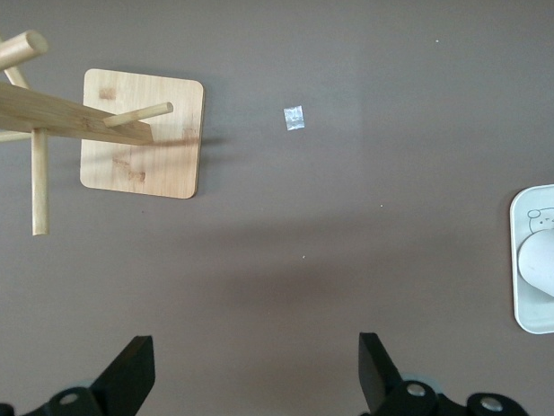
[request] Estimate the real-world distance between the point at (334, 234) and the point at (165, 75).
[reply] Close to 32.4 cm.
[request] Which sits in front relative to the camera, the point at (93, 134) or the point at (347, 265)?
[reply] That would be the point at (93, 134).
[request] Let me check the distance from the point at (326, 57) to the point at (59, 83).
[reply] About 37.0 cm.
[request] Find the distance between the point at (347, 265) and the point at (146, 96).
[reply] About 36.8 cm, straight-line.
